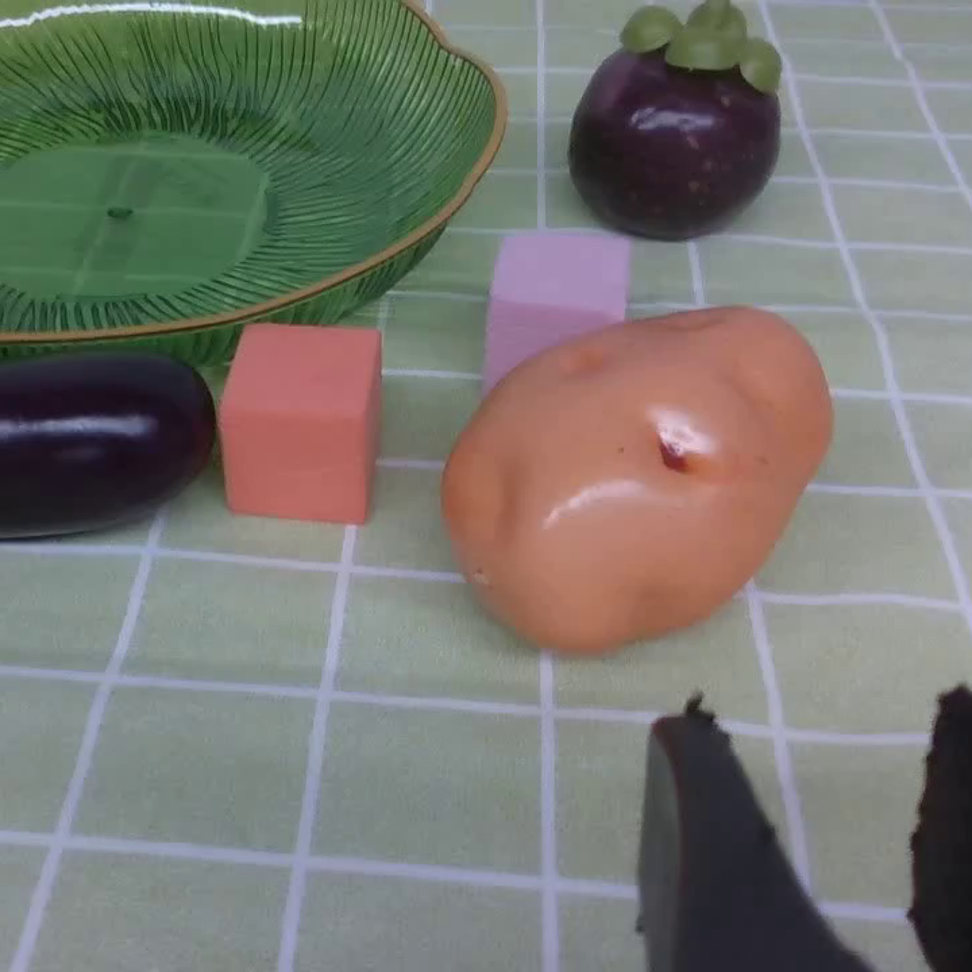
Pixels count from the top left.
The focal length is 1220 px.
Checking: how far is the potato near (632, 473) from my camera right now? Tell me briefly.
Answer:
Relative to the camera, the potato near (632, 473) sits at a depth of 22.9 cm.
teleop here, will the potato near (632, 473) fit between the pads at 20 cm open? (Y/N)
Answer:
Y
